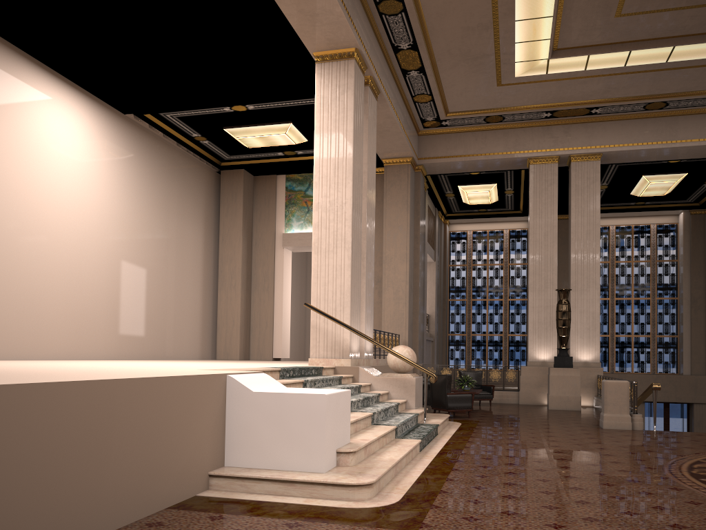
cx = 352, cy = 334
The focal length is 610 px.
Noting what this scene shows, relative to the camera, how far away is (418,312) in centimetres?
1638

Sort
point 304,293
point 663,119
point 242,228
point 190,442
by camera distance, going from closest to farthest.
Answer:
point 190,442 < point 663,119 < point 242,228 < point 304,293

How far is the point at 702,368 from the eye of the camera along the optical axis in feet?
67.6

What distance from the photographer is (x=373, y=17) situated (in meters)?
10.9

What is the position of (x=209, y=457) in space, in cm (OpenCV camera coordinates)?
(-121, 103, 509)

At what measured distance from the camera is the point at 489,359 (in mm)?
23034

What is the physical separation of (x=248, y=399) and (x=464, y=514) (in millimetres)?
2084

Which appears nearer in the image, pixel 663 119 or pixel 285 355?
pixel 663 119

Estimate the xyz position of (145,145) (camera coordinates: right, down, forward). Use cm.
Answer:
(-481, -438, 1411)

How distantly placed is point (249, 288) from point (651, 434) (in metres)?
11.5

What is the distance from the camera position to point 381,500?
189 inches

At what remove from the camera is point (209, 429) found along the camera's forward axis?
16.7ft

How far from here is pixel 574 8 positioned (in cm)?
1091

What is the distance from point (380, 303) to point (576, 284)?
5.08 meters

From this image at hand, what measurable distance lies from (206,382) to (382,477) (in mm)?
1700

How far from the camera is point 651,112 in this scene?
14.9m

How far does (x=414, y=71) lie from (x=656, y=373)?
1452 centimetres

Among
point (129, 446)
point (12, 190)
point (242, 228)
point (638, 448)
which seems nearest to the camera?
point (129, 446)

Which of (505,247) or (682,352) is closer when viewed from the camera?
(682,352)

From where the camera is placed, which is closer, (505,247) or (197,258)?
(197,258)

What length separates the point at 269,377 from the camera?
6.10m

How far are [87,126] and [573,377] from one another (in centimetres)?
1165

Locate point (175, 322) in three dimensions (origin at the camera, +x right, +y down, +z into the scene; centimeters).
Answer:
(-450, -31, 1540)
